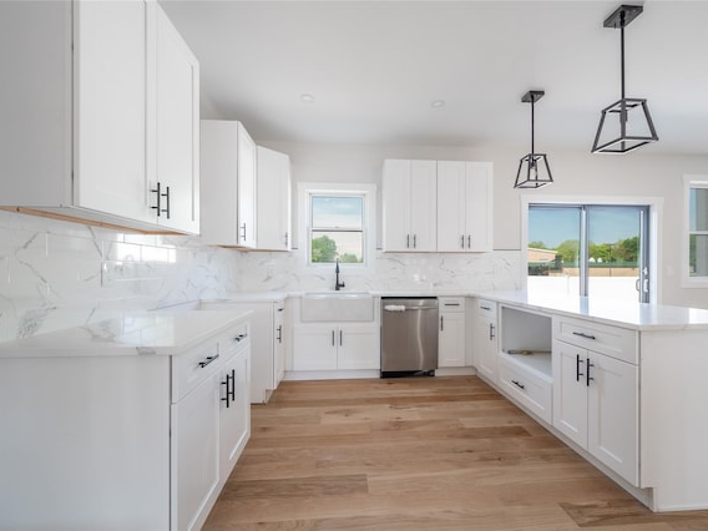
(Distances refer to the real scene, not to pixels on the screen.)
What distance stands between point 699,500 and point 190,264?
3.34 meters

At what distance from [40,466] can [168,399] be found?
445 millimetres

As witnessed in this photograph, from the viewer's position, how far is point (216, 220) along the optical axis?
2689 millimetres

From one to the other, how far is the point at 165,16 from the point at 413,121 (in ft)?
7.56

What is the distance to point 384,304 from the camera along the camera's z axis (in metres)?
3.39

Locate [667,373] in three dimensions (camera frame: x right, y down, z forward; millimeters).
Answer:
(1499, 514, 1513)

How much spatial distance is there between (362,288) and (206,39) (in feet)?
8.91

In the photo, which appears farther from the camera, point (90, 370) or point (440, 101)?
point (440, 101)

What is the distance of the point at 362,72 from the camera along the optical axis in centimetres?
245

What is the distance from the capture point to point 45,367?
1122 millimetres

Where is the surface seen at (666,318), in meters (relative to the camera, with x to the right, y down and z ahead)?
(1.62, 0.27, 1.64)

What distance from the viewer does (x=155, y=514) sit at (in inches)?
44.7

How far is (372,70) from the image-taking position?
2.41m

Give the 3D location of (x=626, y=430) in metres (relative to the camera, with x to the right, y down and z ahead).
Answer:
(1.36, 0.82, 1.58)

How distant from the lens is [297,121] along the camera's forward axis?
10.9ft

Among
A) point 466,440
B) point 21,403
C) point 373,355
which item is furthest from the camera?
point 373,355

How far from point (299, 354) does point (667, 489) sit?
9.08 feet

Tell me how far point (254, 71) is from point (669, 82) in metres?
3.23

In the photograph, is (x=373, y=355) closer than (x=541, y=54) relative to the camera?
No

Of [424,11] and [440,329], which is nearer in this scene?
[424,11]

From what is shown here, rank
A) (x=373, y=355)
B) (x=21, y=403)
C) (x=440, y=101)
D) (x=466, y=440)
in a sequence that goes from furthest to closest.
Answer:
1. (x=373, y=355)
2. (x=440, y=101)
3. (x=466, y=440)
4. (x=21, y=403)

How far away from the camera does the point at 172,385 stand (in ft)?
3.76

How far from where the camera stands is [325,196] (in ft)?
13.3
